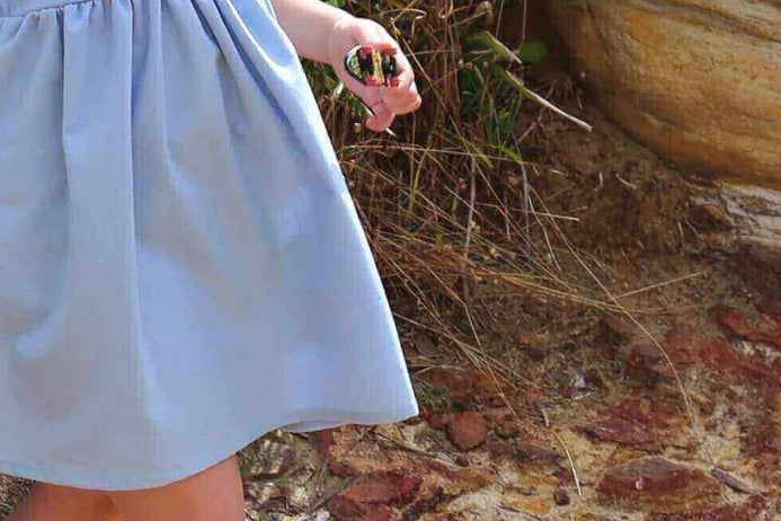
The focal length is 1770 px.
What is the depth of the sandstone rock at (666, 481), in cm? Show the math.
Edge pixels: (601, 478), (720, 491)
Actual size ≈ 20.2 cm
Size in pixels = sqrt((720 - 601)^2 + (491 - 478)^2) = 120 px
Depth = focal length * actual size / size in pixels = 1770 * 20.2 / 120 = 297.9 cm
